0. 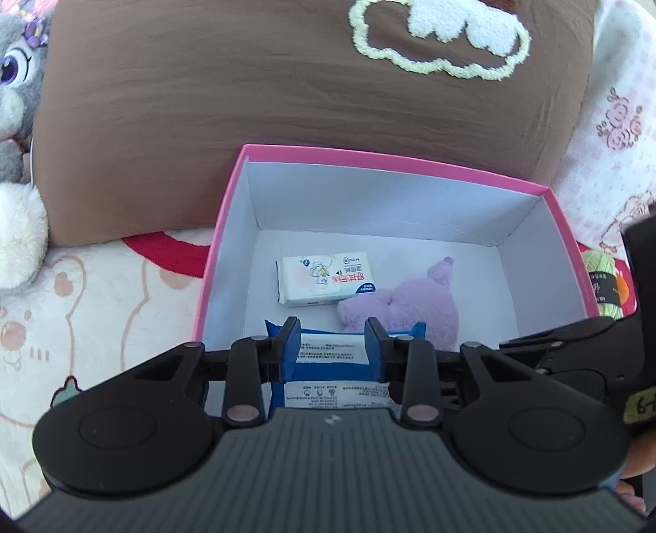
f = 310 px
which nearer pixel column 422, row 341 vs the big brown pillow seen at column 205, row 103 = Pixel column 422, row 341.
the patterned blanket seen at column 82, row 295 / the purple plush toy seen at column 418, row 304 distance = 32.4 centimetres.
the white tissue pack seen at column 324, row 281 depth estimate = 25.8 centimetres.
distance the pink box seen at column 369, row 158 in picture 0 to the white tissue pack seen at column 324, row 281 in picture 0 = 10.7 centimetres.
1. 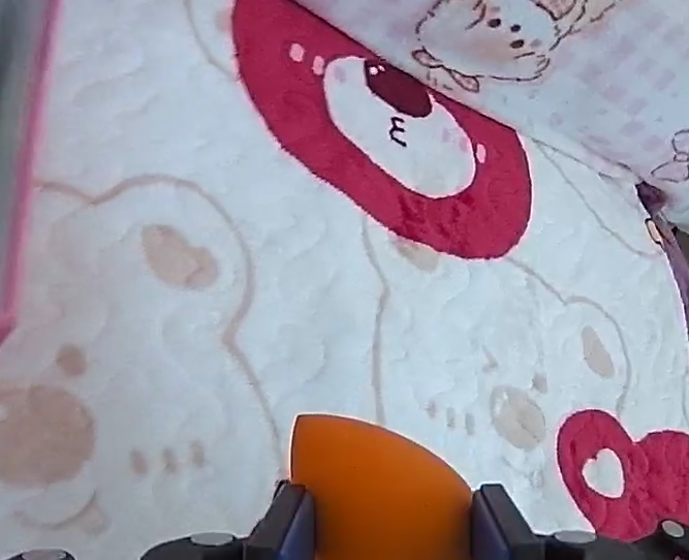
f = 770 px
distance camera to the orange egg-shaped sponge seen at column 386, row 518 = 15.2 centimetres.
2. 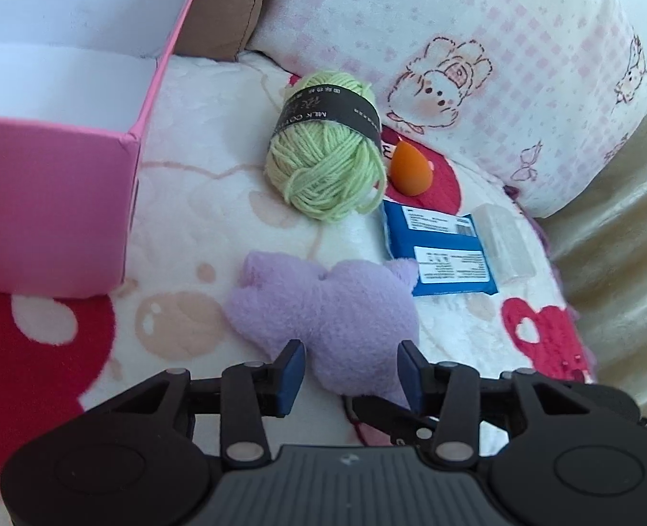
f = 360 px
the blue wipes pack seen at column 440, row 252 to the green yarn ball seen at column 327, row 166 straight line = 12.9 centimetres.
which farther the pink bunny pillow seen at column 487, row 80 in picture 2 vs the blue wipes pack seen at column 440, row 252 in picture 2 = The pink bunny pillow.
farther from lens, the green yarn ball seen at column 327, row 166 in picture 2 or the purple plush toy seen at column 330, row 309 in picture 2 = The green yarn ball.
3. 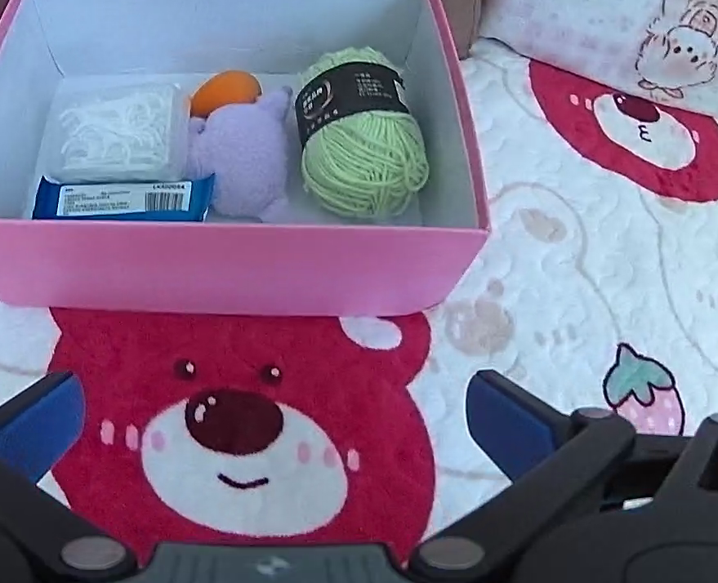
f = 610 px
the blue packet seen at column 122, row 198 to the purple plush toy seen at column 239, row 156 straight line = 7.8 centimetres.
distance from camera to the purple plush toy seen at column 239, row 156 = 37.0 centimetres.
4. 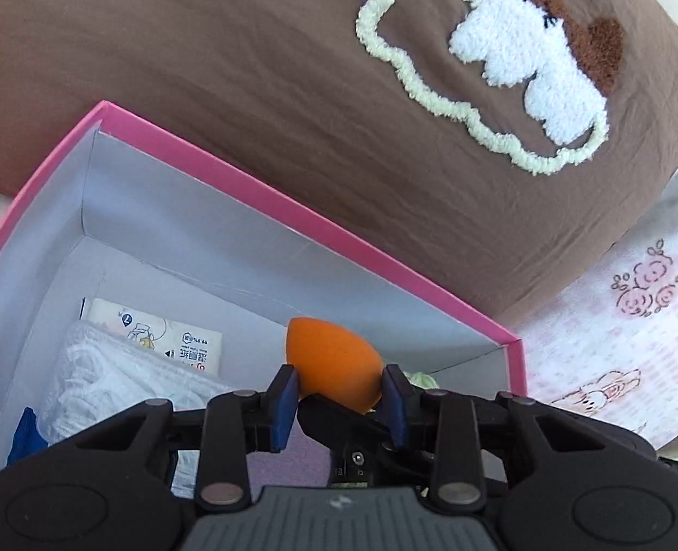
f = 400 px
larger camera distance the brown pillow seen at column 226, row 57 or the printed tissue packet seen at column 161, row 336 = The printed tissue packet.
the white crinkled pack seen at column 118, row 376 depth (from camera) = 15.0 centimetres.
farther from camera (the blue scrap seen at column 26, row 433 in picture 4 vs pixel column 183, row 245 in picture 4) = Pixel column 183, row 245 in picture 4.
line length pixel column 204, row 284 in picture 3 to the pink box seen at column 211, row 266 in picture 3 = 2.3 centimetres.
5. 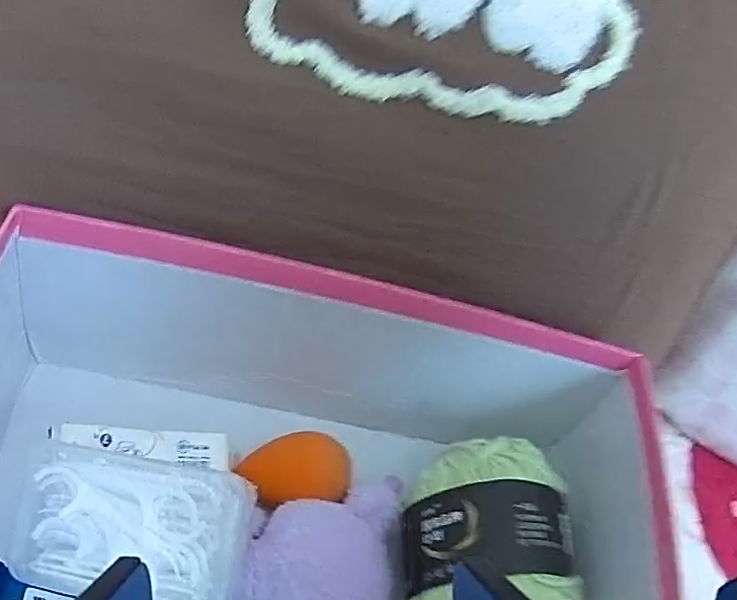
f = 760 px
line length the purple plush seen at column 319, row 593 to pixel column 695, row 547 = 25.6 centimetres.
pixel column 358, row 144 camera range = 29.5 centimetres.
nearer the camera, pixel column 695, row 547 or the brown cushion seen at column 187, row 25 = The brown cushion seen at column 187, row 25.
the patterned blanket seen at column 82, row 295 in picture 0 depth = 23.3 centimetres.
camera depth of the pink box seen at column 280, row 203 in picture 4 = 17.8 centimetres.
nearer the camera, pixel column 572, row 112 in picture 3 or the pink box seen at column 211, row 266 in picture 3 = The pink box seen at column 211, row 266 in picture 3.
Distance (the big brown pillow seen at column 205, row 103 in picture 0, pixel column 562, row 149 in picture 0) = 35.1 centimetres.
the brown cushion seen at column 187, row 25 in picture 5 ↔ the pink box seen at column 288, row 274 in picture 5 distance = 10.7 centimetres.
